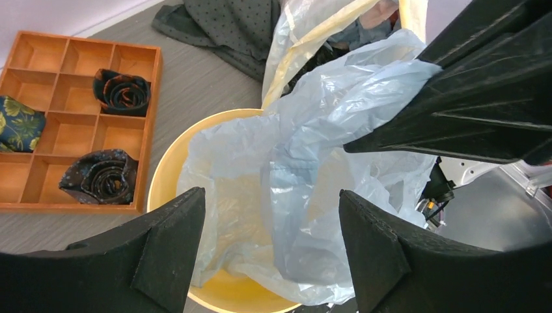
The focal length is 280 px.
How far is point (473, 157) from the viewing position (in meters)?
0.12

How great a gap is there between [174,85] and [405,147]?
0.59 meters

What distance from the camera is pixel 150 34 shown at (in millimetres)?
659

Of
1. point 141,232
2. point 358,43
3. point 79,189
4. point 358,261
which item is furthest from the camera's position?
point 358,43

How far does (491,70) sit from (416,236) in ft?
0.20

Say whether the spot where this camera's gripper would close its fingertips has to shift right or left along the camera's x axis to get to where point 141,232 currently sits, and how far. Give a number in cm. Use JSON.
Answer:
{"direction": "left", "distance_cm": 3.8}

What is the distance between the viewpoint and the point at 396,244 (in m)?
0.08

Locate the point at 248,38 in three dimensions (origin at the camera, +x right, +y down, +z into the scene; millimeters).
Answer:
(-64, -286, 673)

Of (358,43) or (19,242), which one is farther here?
(358,43)

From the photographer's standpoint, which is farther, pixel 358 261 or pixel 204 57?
pixel 204 57

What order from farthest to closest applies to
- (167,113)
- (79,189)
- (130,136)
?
(167,113)
(130,136)
(79,189)

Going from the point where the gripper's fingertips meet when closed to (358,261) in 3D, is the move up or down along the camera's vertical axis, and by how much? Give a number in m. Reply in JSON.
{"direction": "down", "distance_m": 0.024}

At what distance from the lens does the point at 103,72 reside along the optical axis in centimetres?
51.4

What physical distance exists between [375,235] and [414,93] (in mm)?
54

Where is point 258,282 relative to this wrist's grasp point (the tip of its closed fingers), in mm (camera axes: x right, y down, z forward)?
(-16, 113, 145)

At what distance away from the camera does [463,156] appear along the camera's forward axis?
0.415 ft

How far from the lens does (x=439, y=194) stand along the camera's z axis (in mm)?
510

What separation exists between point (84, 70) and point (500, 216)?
100.5cm

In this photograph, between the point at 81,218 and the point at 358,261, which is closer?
the point at 358,261

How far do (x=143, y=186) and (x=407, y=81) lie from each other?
506mm

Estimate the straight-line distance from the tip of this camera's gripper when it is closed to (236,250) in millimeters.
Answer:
200

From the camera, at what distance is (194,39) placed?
663 mm

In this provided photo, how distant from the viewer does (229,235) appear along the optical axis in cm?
31.9

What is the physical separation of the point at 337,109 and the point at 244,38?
64.1 cm

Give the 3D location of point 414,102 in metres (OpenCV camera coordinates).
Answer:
(0.052, -0.021, 0.104)

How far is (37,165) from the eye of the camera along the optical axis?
47.2 centimetres

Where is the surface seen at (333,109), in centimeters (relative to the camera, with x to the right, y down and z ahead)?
(2.1, -1.7, 10.1)
